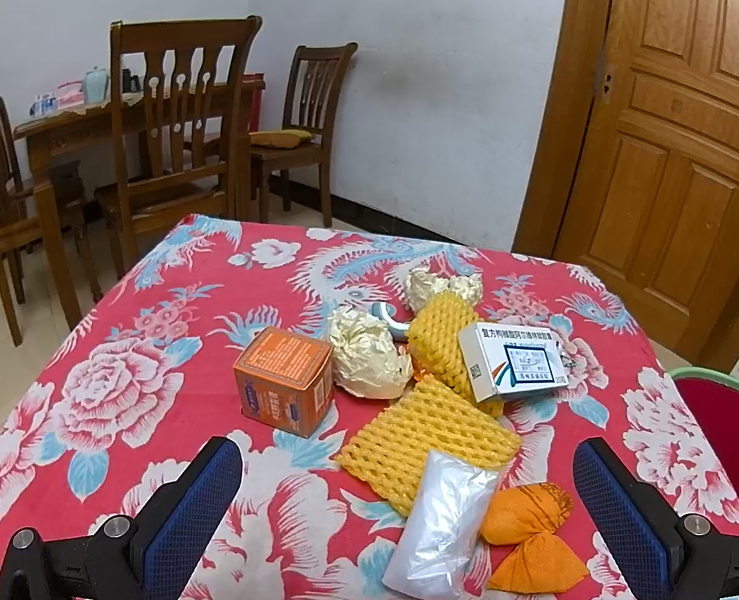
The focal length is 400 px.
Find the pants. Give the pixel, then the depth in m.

No pants in view, so I can't say.

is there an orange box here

yes

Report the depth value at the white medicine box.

0.25 meters

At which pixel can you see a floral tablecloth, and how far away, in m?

(118, 400), 0.24 meters

